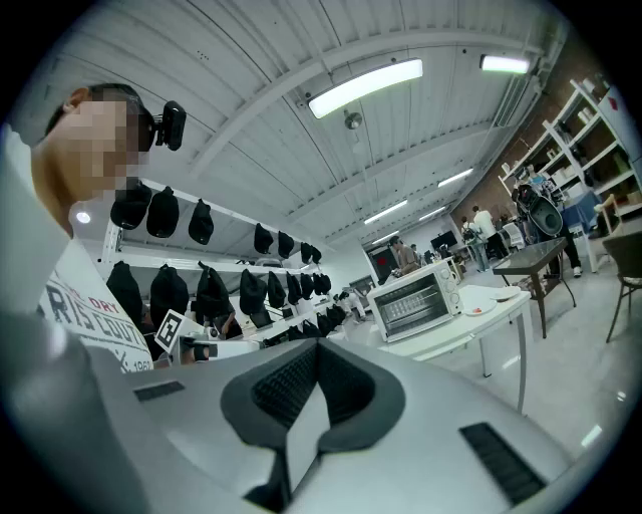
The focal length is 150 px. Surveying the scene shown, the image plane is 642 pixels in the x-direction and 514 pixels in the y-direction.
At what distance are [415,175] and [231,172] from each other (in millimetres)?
3888

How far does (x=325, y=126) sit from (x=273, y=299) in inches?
79.34

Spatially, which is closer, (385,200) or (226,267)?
(226,267)

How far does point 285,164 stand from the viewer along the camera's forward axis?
6.107 feet

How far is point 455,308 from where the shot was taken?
544 millimetres

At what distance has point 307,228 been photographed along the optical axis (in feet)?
12.57

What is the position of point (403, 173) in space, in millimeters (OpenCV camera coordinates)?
(1878, -1985, 2867)

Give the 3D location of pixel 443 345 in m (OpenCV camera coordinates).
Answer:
(0.458, 0.312, 0.425)

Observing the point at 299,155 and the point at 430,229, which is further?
the point at 430,229

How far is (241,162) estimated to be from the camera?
1.55 m

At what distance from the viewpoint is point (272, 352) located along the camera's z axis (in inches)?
3.39

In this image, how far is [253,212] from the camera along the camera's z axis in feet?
7.42

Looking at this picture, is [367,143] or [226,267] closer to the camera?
[226,267]

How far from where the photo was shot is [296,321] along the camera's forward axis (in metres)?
1.10

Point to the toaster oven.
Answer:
[420,296]

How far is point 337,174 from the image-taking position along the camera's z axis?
239.5 cm

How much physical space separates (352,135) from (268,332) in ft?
7.20

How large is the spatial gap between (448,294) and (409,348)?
1.009 feet
